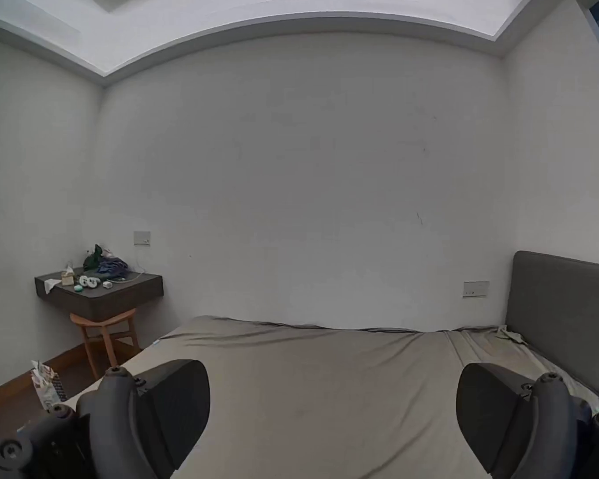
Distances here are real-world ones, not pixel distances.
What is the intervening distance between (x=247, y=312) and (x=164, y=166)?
109.7 cm

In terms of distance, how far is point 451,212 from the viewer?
1215mm

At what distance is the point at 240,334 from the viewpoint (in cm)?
128.3

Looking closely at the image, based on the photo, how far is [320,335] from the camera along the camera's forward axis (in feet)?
4.224

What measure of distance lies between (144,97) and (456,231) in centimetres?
234.1

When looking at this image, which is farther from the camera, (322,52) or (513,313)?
(322,52)

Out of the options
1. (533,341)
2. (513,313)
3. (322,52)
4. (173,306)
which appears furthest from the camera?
(173,306)

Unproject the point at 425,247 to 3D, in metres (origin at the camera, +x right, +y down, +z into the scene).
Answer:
(0.687, 0.040, 1.254)

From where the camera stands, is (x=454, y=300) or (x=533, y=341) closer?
(x=533, y=341)

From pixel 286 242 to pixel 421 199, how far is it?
776mm

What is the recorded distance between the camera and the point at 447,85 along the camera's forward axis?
1157 millimetres

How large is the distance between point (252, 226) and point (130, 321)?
3.398 feet

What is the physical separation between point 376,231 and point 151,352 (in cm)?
130.9

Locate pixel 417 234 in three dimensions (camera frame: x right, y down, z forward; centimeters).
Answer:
(63.8, -2.8, 125.8)

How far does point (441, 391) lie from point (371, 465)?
43.9cm

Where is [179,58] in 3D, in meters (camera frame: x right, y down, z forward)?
(-0.945, -1.339, 1.433)

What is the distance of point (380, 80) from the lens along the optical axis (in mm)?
1231

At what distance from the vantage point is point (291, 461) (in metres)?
0.482

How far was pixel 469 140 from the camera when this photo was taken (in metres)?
1.163

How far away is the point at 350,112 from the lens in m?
1.278

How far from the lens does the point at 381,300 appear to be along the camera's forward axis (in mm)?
1314

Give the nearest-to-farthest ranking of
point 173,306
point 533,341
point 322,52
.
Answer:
point 533,341, point 322,52, point 173,306
